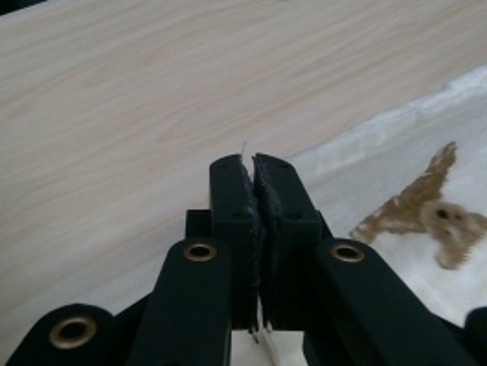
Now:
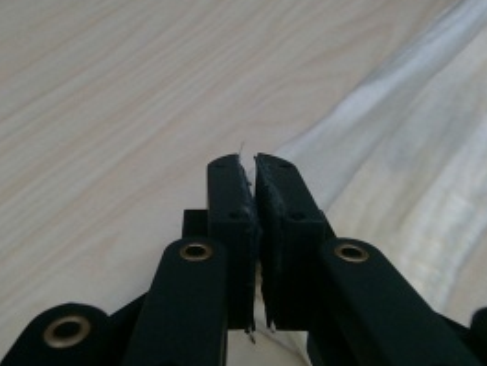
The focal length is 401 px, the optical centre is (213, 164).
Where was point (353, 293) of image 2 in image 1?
on the gripper
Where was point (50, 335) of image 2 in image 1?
on the gripper
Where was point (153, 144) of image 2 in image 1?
hidden
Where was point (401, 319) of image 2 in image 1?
on the gripper
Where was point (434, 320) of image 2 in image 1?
on the gripper
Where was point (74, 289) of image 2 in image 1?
out of view
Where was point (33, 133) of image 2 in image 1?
hidden
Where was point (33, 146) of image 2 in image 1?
hidden
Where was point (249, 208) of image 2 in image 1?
on the gripper
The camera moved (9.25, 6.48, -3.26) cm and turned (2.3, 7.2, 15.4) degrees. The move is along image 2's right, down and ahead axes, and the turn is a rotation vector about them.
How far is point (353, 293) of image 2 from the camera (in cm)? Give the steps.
Same point in image 1: it moves with the camera, so can't triangulate
Depth by eye: about 6.2 cm
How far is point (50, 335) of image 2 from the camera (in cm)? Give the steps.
Same point in image 1: it moves with the camera, so can't triangulate
Depth by eye: about 5.6 cm
